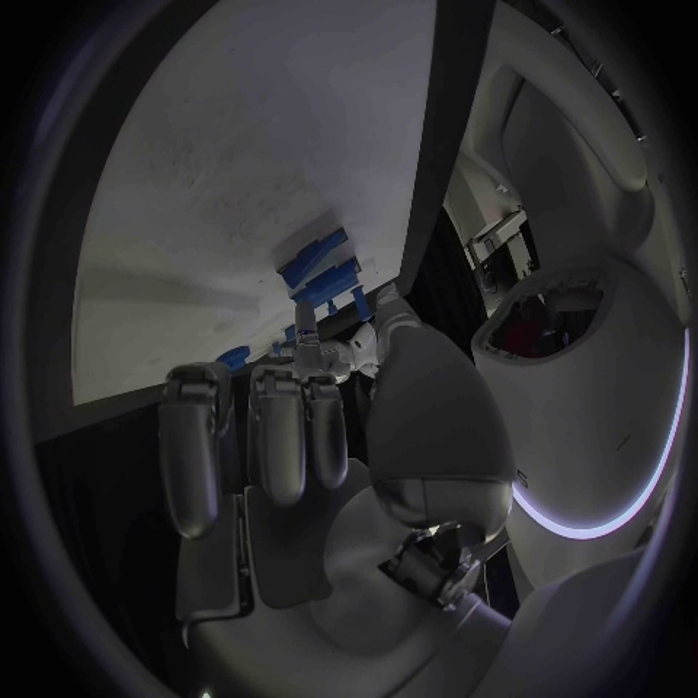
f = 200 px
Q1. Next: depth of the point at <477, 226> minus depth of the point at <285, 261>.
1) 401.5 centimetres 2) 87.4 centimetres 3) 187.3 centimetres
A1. 2)

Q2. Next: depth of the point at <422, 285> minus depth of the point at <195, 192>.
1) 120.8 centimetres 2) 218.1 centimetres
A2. 1)

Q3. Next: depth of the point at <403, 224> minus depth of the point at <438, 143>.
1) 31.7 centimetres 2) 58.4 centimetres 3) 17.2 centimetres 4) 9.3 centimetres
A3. 4)

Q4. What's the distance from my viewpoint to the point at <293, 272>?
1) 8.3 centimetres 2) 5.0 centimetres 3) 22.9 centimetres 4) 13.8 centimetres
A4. 4)

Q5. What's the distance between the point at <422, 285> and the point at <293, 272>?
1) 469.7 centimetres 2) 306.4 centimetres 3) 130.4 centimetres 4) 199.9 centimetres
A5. 3)

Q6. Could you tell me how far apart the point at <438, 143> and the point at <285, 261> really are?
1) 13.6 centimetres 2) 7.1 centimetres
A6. 1)

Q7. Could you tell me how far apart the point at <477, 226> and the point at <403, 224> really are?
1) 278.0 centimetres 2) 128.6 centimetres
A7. 2)

